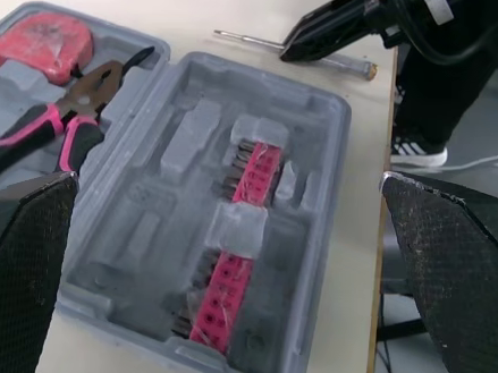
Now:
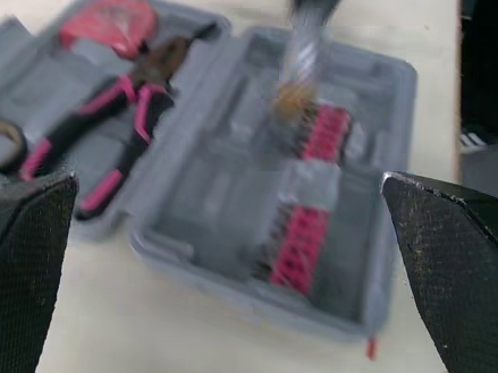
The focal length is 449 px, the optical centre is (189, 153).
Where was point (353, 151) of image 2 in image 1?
[283, 192]
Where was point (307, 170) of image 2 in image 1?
[236, 213]
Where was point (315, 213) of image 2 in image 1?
[240, 261]
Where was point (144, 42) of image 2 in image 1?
[77, 66]
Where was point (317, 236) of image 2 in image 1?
[240, 287]
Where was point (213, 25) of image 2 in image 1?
[151, 50]
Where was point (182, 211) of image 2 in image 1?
[103, 258]
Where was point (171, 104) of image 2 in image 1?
[101, 138]
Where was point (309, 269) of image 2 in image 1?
[229, 324]
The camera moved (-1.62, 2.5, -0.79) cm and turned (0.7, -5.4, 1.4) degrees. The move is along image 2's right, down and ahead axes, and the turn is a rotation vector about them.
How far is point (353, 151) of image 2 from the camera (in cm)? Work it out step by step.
Match in image 1: (283, 192)
Lens distortion: small
Corrected for the turn = (283, 192) rotated by (-0.7, 5.4, -1.4) degrees = (329, 196)
Disparity in y = 196 - 151 = 45 px
Pixels from centre = 196 - 153 = 43 px
Depth = (focal length × move down - pixels from centre × move ahead) / disparity = (449 × 2.5 - 43 × (-0.79)) / 45 = (1122.5 - (-33.97)) / 45 = 1156.47 / 45 = 25.7 cm
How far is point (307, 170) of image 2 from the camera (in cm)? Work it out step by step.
Match in image 1: (236, 213)
Lens distortion: small
Corrected for the turn = (236, 213) rotated by (-0.7, 5.4, -1.4) degrees = (281, 218)
Disparity in y = 218 - 170 = 48 px
Pixels from centre = 218 - 153 = 65 px
Depth = (focal length × move down - pixels from centre × move ahead) / disparity = (449 × 2.5 - 65 × (-0.79)) / 48 = (1122.5 - (-51.35)) / 48 = 1173.85 / 48 = 24.5 cm
